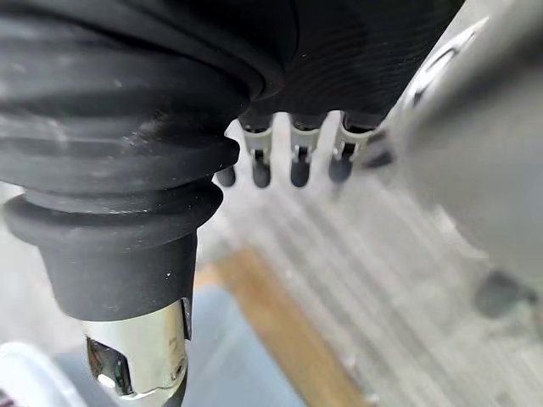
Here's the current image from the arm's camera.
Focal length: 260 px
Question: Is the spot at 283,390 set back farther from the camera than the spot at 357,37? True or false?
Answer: true

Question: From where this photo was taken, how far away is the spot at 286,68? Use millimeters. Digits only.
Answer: 67

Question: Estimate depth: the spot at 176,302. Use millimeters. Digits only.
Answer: 69

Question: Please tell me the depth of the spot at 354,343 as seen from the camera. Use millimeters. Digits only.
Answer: 638

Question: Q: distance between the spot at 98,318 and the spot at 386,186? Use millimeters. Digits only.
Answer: 592

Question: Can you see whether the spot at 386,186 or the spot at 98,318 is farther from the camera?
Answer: spot at 386,186

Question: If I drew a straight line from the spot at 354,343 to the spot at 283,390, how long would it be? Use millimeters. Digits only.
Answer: 241

